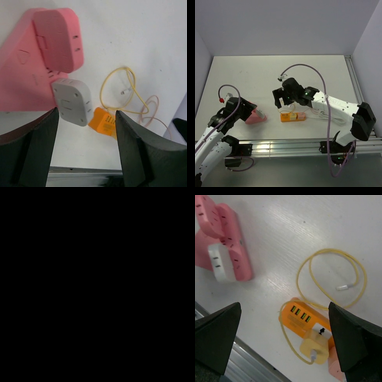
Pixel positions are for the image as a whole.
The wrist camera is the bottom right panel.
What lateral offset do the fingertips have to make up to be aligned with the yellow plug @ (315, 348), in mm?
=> 45 millimetres to the right, approximately.
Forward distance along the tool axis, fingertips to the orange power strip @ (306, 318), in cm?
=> Approx. 5.1 centimetres.
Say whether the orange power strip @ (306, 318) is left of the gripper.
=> No
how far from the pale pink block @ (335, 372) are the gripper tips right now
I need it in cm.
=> About 15.2 centimetres straight-line.
